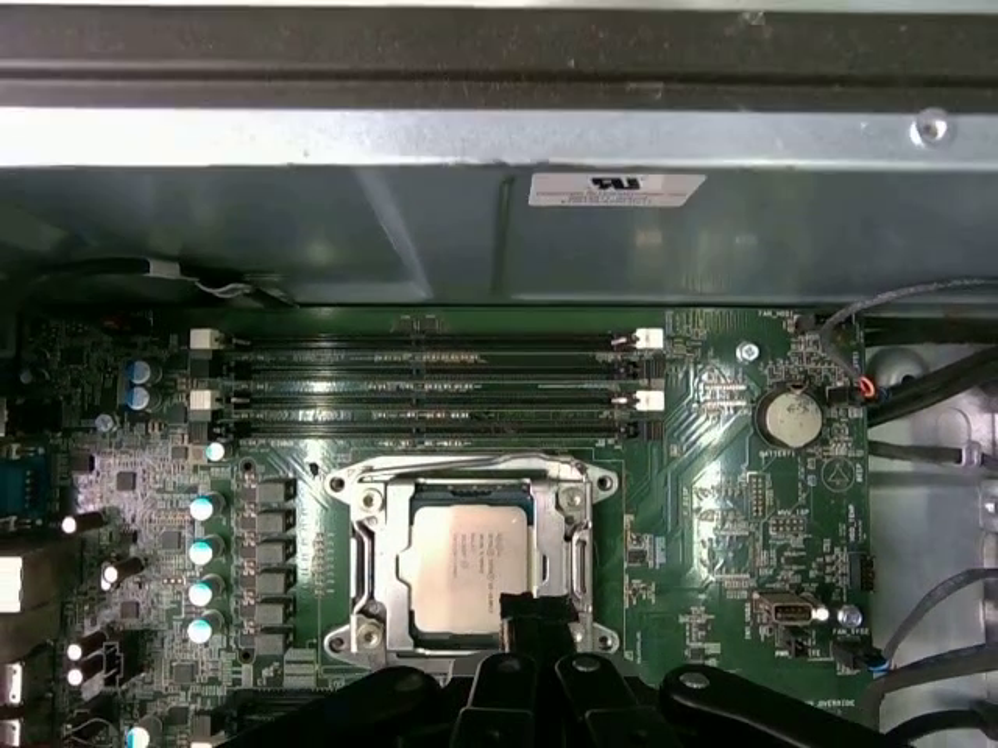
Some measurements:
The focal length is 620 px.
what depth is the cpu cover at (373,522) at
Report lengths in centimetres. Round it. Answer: 21 cm, roughly.
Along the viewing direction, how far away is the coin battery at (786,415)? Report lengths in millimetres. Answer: Looks like 215 mm.
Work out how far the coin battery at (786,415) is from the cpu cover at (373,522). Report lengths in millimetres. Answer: approx 149 mm
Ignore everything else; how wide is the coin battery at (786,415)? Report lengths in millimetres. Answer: Somewhere near 24 mm.
